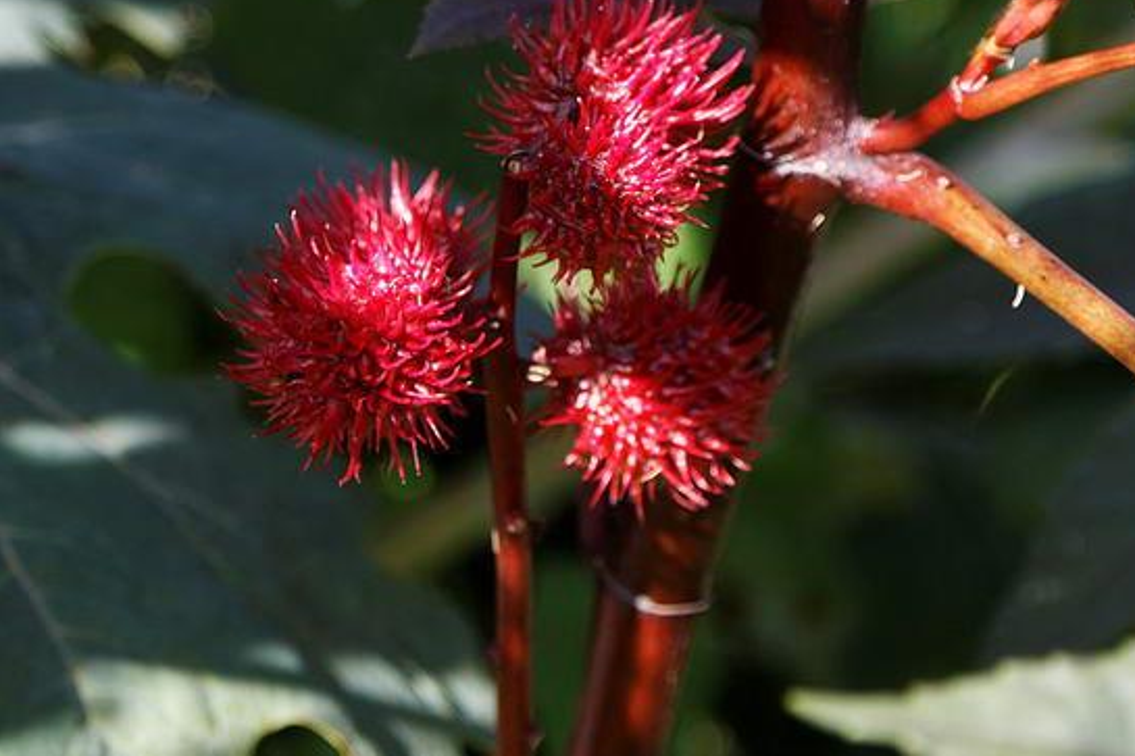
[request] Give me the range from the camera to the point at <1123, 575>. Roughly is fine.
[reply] 41 cm.
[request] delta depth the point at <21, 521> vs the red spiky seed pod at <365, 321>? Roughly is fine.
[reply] 10 cm.
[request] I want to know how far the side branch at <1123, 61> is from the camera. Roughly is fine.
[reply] 26 cm.
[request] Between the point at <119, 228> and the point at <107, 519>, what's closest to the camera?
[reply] The point at <107, 519>.
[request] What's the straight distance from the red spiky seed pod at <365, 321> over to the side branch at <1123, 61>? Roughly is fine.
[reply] 8 cm.
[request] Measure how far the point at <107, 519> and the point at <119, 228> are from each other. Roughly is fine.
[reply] 7 cm.
